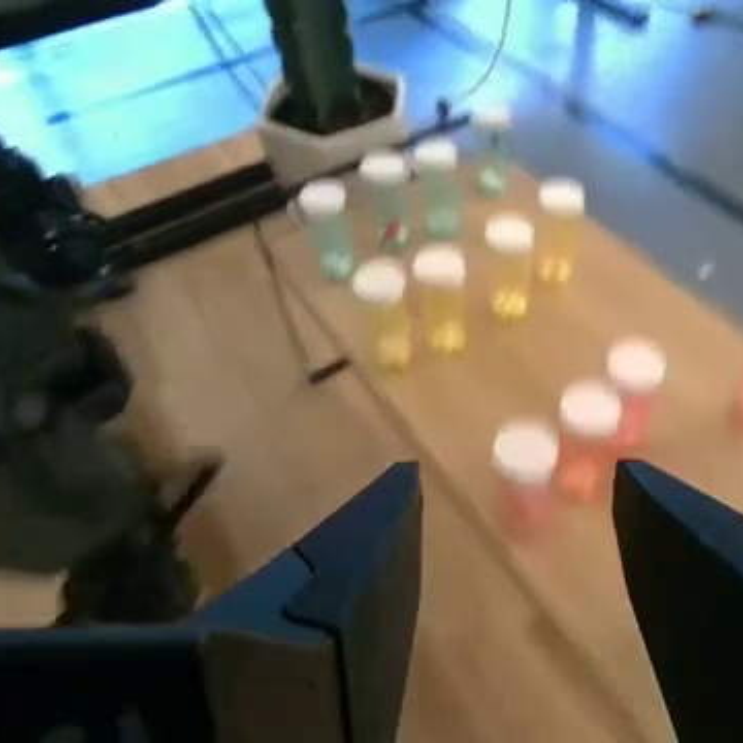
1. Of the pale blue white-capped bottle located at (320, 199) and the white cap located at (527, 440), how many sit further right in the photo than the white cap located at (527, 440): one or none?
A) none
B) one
A
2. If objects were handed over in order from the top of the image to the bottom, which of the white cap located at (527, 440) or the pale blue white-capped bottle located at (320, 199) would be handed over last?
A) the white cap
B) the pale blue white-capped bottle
A
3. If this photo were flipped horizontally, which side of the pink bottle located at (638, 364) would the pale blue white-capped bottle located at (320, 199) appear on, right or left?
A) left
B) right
B
